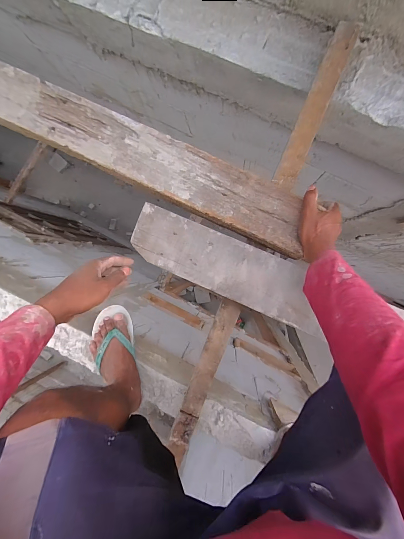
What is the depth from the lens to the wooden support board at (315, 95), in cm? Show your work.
Edges: (352, 21), (282, 185)
Real size across the line of sight ≈ 38.9 cm
Size in pixels = √((352 - 282)² + (185 - 21)²) = 178 px
Focal length ≈ 260 px
Depth = focal length × real size / size in pixels = 260 × 38.9 / 178 = 56.8 cm
